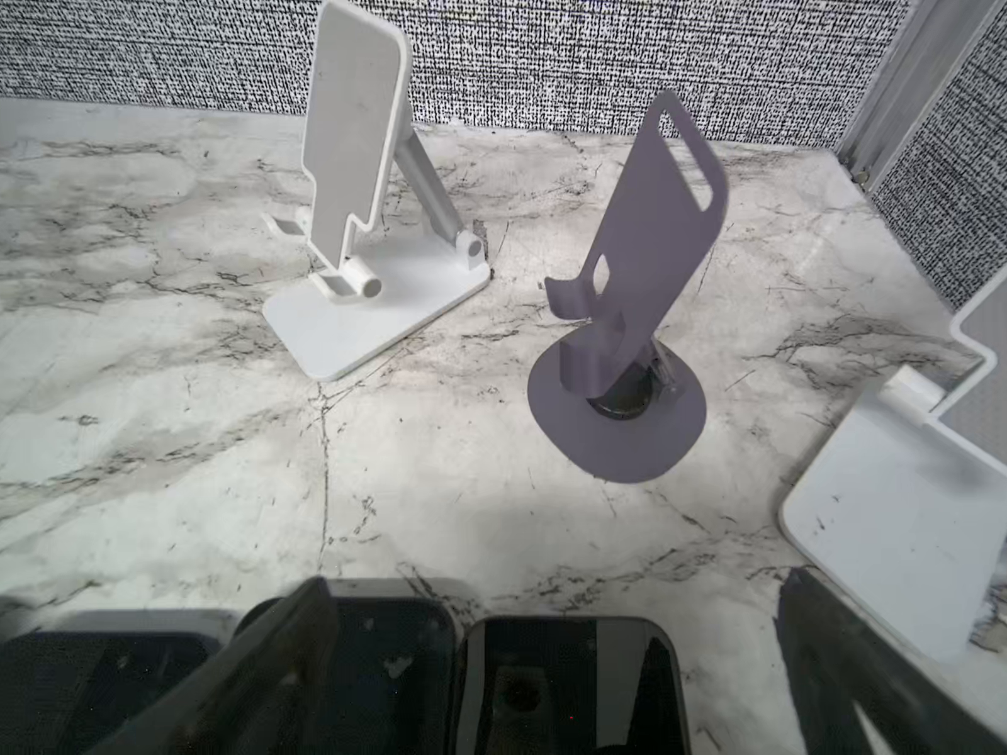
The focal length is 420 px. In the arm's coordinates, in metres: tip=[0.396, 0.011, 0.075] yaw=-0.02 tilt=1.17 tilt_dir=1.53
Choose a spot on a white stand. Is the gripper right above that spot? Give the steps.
White stand: at (359, 114)
Where the gripper would land: (528, 646)
Gap right in the picture ~ -0.070 m
Gap up in the picture ~ 0.152 m
Picture right, in the arm's axes = (cos(yaw), sin(yaw)) = (cos(-0.02), sin(-0.02)) = (1.000, -0.020)
Picture up, in the arm's axes = (-sin(yaw), cos(yaw)) = (0.020, 1.000)
Move = gap right * picture right + gap up * picture up = -0.070 * (1.000, -0.020) + 0.152 * (0.020, 1.000) = (-0.067, 0.153) m
Goal = tip + move = (0.396, 0.011) + (-0.067, 0.153) = (0.329, 0.164) m
Length of the move = sqrt((-0.067)**2 + 0.153**2) = 0.167 m
Lined up (within 0.02 m)? 0.167 >= 0.02, so no
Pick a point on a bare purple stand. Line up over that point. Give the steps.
Bare purple stand: at (657, 234)
Where the gripper would land: (528, 646)
Gap right in the picture ~ 0.034 m
Gap up in the picture ~ 0.087 m
Picture right, in the arm's axes = (cos(yaw), sin(yaw)) = (cos(-0.02), sin(-0.02)) = (1.000, -0.020)
Picture up, in the arm's axes = (-sin(yaw), cos(yaw)) = (0.020, 1.000)
Move = gap right * picture right + gap up * picture up = 0.034 * (1.000, -0.020) + 0.087 * (0.020, 1.000) = (0.036, 0.086) m
Goal = tip + move = (0.396, 0.011) + (0.036, 0.086) = (0.432, 0.097) m
Length of the move = sqrt(0.036**2 + 0.086**2) = 0.093 m
Lined up already (within 0.02 m)? 0.093 >= 0.02, so no
